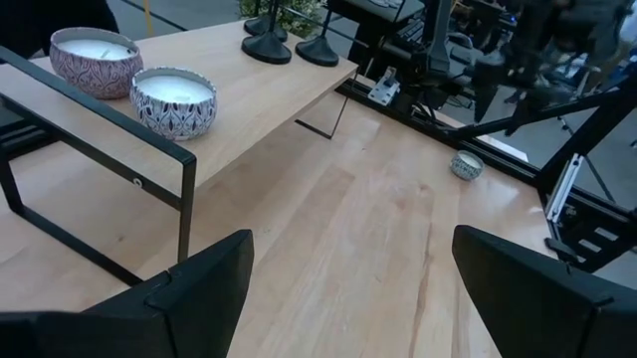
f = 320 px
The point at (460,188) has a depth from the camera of 24.1 inches.
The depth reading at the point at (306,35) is 26.1 inches.
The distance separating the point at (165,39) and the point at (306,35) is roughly 13.9 inches.
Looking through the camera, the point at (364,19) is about 38.2 inches away.
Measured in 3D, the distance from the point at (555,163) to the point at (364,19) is 25.7 inches.
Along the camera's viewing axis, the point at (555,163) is 27.0 inches out.
